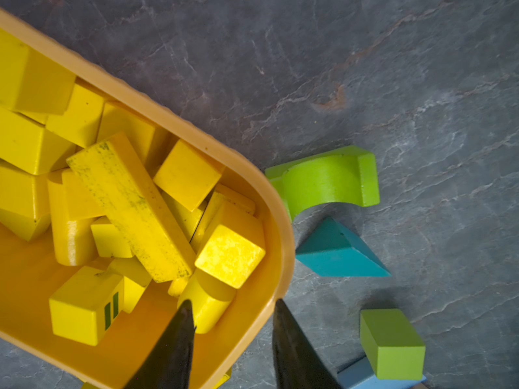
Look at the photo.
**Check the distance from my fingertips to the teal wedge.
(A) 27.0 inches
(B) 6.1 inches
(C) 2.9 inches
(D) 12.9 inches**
(C)

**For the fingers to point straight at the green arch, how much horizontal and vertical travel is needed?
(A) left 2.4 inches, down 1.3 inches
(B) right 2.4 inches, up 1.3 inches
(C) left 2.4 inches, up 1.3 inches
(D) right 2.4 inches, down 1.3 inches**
(B)

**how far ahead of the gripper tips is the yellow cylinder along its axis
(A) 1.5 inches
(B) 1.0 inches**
(B)

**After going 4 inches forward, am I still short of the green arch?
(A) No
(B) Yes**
(A)

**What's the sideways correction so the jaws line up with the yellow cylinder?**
left 0.6 inches

